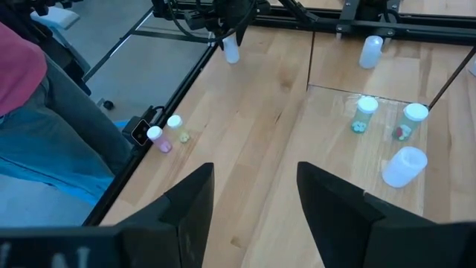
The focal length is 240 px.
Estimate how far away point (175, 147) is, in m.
0.50
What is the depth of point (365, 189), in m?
0.34
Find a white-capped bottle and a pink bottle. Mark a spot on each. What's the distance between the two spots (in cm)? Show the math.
White-capped bottle: at (370, 55), depth ≈ 49.8 cm
Pink bottle: at (159, 140), depth ≈ 45.6 cm
Gap across the image ≈ 46.0 cm
Depth gap = 49.8 - 45.6 = 4.2 cm
Straight-line distance = sqrt(gap across the image^2 + depth gap^2) = sqrt(46.0^2 + 4.2^2) = 46.2 cm
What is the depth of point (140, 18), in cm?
265.3
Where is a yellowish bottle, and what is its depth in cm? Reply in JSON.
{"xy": [174, 122], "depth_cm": 44.7}
